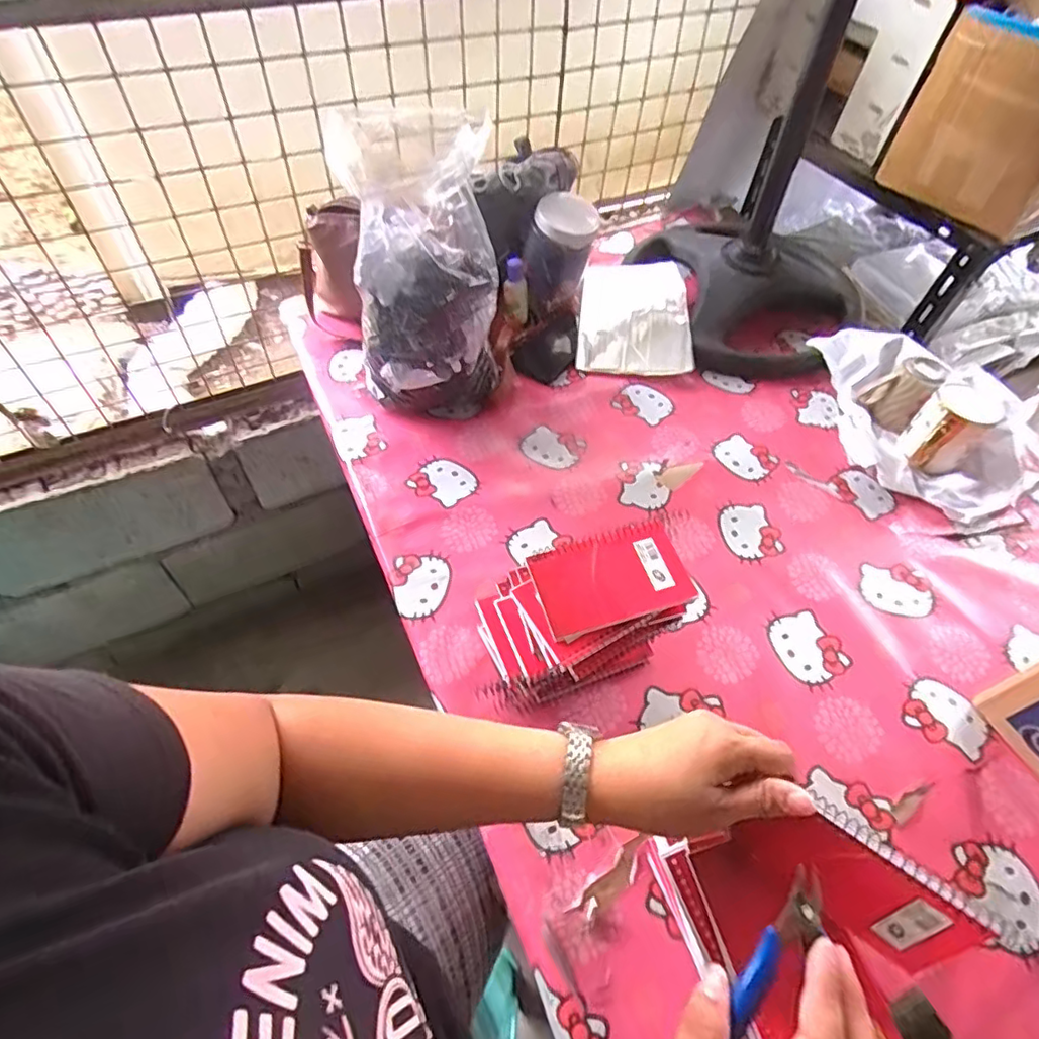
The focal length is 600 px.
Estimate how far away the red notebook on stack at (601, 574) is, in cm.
52.2
